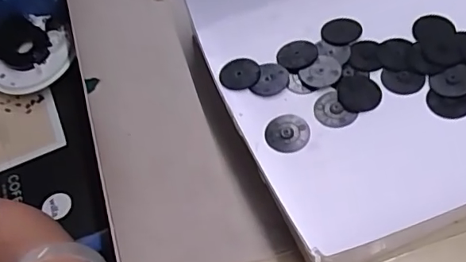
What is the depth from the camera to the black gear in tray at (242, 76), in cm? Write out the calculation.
Opposite edges: (219, 74), (260, 74)
Actual size across the line of sight ~ 2.7 cm
Size in the image = 260 - 219 = 41 px
Focal length ~ 490 px
Distance = focal length * actual size / size in the image = 490 * 2.7 / 41 = 32.3 cm
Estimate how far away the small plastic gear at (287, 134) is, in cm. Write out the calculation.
Opposite edges: (264, 134), (310, 134)
Actual size across the line of sight ~ 2.8 cm
Size in the image = 310 - 264 = 46 px
Distance = focal length * actual size / size in the image = 490 * 2.8 / 46 = 29.8 cm
